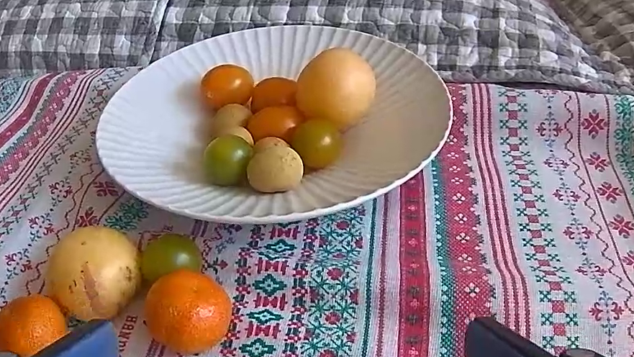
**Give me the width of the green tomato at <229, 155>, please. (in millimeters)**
Edge to edge, the green tomato at <229, 155> spans 24 mm.

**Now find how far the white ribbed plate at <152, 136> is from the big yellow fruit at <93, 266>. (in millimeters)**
The distance separating the big yellow fruit at <93, 266> and the white ribbed plate at <152, 136> is roughly 112 mm.

